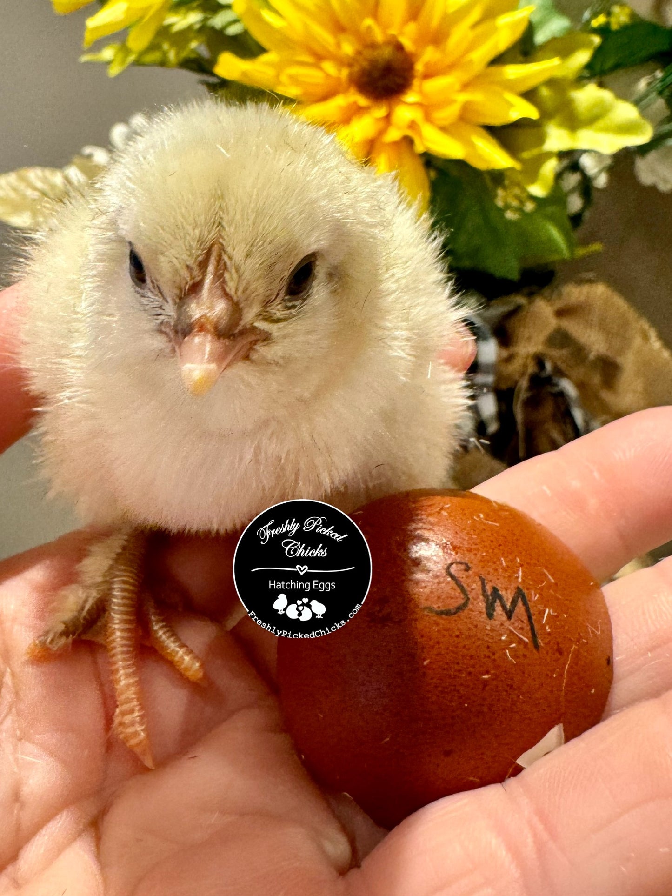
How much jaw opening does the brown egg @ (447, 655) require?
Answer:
4.3 centimeters.
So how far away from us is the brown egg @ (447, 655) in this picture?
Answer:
14.1 centimeters.
